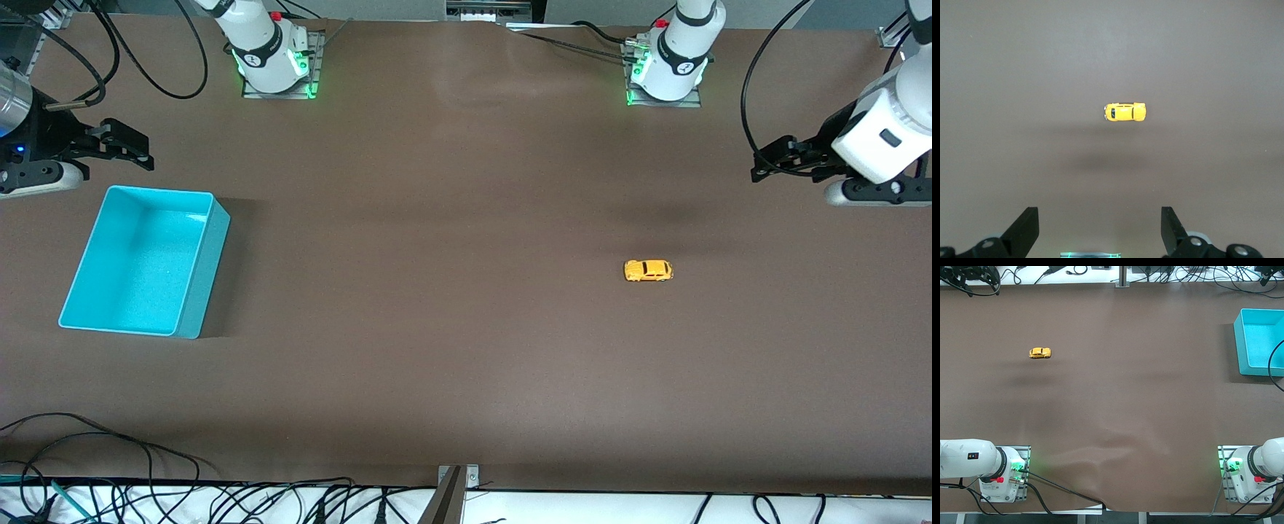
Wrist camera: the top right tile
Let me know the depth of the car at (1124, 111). roughly 52.7 cm
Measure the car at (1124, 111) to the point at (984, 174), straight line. roughly 43.5 cm
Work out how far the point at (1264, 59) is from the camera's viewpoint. roughly 53.5 cm
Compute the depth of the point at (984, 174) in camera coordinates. roughly 58.8 cm
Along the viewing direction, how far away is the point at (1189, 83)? roughly 54.4 cm
